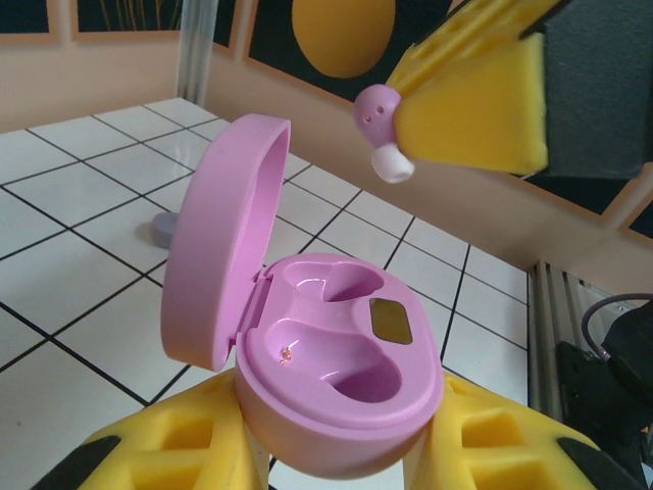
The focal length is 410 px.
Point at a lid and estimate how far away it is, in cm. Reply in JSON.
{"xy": [222, 229], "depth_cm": 6.3}
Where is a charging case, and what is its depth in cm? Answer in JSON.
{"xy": [339, 370], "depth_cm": 7.8}
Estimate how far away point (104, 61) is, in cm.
61.0
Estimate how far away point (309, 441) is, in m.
0.062
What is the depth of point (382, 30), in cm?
63.7
